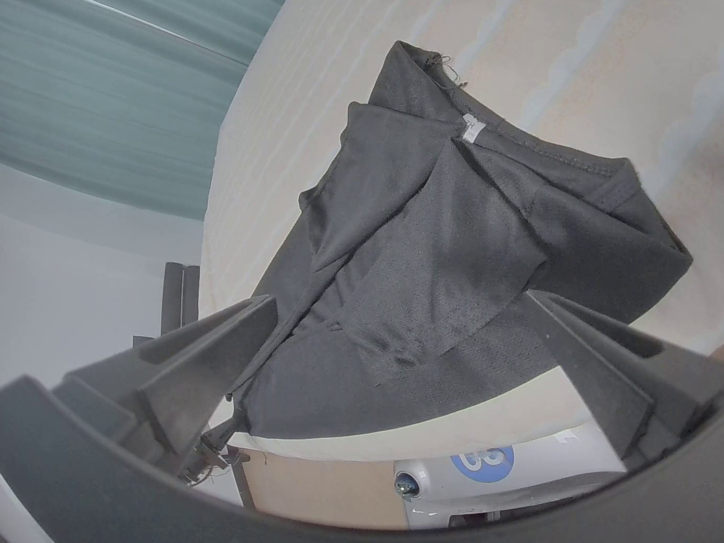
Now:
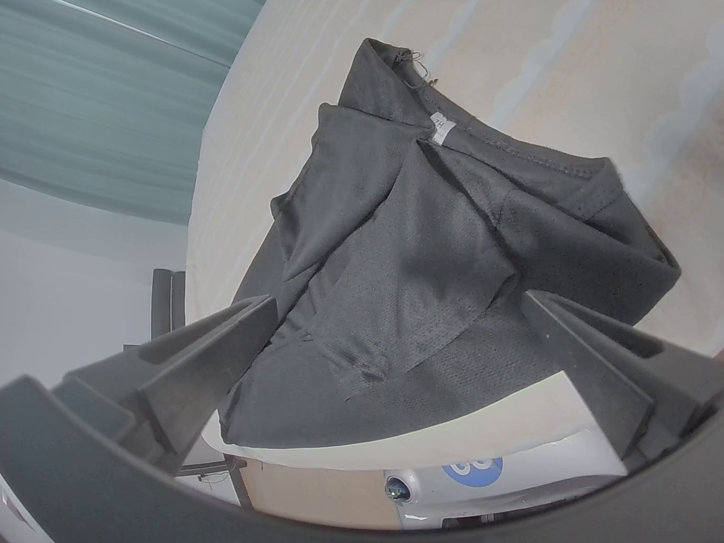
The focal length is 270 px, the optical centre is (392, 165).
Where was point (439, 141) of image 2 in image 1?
[470, 140]
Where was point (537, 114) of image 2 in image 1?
[563, 117]
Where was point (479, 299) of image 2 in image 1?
[513, 284]
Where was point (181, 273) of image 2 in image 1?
[194, 267]
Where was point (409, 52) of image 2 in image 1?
[439, 56]
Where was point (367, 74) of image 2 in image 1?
[399, 74]
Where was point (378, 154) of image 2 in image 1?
[412, 151]
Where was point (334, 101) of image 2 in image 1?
[364, 100]
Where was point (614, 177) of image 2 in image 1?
[633, 176]
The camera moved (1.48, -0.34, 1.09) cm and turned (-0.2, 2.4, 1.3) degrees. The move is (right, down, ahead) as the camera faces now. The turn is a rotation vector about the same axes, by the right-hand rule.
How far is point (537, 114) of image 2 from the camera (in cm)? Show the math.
Match in image 1: (563, 117)
Lens distortion: too large to triangulate
Estimated depth: about 12.5 cm
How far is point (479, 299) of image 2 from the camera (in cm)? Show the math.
Match in image 1: (513, 284)
Lens distortion: too large to triangulate
Estimated depth: about 10.7 cm
